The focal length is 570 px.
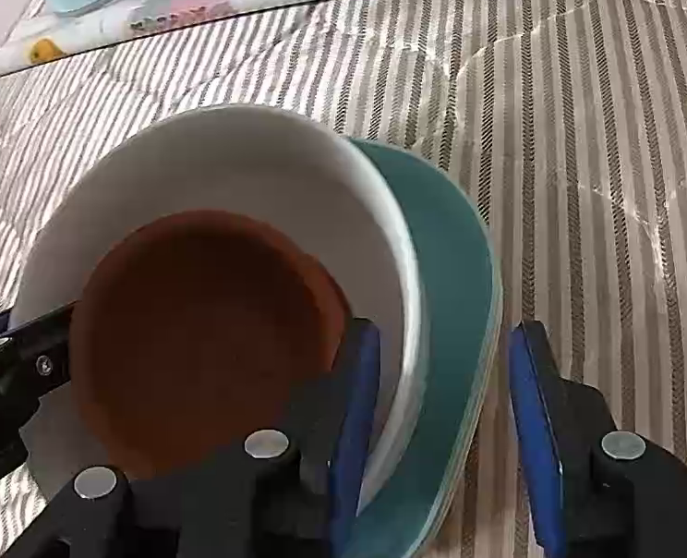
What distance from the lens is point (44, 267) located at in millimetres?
157

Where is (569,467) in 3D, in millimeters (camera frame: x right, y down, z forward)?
(31, 28, 73)

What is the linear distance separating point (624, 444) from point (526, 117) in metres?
0.159

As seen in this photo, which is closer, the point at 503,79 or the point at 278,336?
the point at 278,336

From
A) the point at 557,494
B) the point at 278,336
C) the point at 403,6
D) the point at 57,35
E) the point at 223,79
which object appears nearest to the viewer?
the point at 557,494

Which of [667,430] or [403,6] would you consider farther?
[403,6]

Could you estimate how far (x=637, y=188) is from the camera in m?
0.177

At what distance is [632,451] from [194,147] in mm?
139

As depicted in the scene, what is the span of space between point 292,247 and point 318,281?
0.43 inches

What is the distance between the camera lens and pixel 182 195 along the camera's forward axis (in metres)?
0.169

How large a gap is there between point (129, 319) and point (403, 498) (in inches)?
3.20

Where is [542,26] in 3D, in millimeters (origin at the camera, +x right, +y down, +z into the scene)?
(84, -108, 217)

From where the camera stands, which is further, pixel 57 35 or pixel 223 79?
pixel 57 35

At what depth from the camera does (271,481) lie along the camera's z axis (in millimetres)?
80

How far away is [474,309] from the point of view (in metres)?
0.141

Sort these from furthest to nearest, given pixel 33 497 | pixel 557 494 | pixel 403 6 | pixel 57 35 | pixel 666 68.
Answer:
pixel 57 35 > pixel 403 6 > pixel 33 497 > pixel 666 68 > pixel 557 494

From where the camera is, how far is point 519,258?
18.4 centimetres

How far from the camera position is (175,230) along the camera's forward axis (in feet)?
0.471

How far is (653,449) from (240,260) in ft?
0.344

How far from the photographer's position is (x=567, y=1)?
0.714 feet

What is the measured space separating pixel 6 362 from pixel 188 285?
53 mm

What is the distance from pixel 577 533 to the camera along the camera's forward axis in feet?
0.212

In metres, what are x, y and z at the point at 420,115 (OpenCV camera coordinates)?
(0.030, -0.065, 0.220)
